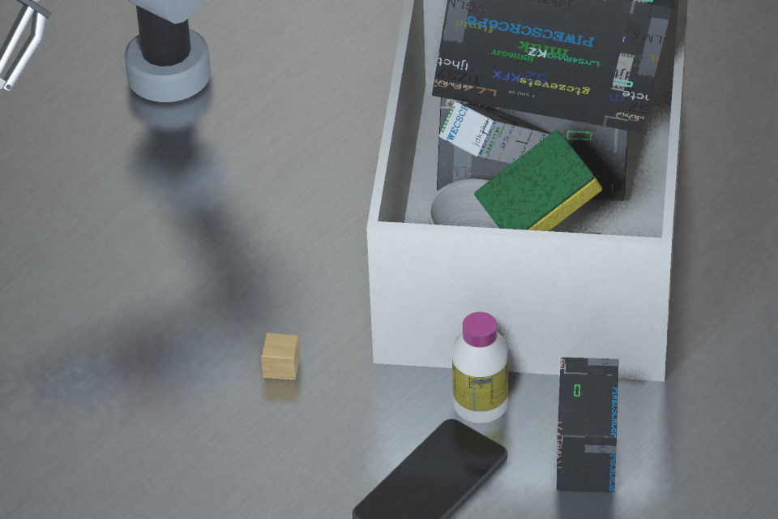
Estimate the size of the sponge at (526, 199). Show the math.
True size ~ 9.4 cm
Opposite edges: (496, 223), (580, 158)
Size in pixels = sqrt((580 - 496)**2 + (223 - 158)**2) = 106 px
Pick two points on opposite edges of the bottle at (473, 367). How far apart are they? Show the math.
True size ~ 4.8 cm
Opposite edges: (452, 367), (507, 367)
Size in pixels = 507 - 452 = 55 px
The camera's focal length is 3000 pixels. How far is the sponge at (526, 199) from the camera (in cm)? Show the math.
Depth = focal length * true size / size in pixels = 3000 * 9.4 / 106 = 266.0 cm
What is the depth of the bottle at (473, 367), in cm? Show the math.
Depth = focal length * true size / size in pixels = 3000 * 4.8 / 55 = 261.8 cm
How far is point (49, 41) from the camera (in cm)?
300.6
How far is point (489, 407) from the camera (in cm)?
261.5
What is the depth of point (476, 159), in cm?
279.3
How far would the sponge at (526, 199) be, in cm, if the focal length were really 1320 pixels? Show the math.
Depth = focal length * true size / size in pixels = 1320 * 9.4 / 106 = 117.1 cm
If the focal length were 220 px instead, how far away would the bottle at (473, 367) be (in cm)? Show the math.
Depth = focal length * true size / size in pixels = 220 * 4.8 / 55 = 19.2 cm
